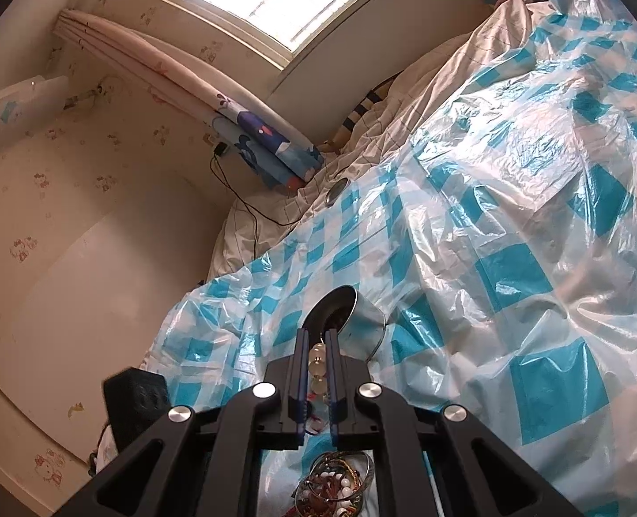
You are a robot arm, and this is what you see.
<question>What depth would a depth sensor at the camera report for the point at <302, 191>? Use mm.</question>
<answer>950 mm</answer>
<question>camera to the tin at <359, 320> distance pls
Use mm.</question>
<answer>266 mm</answer>
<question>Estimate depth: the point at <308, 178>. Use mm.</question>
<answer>977 mm</answer>
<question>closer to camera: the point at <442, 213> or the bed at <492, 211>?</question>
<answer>The bed at <492, 211></answer>
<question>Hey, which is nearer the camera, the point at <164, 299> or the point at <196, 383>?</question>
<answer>The point at <196, 383></answer>
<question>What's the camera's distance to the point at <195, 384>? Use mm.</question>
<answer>455 mm</answer>
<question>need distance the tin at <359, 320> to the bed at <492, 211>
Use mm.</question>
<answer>175 mm</answer>
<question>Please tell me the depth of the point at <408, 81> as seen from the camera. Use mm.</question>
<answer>769 mm</answer>
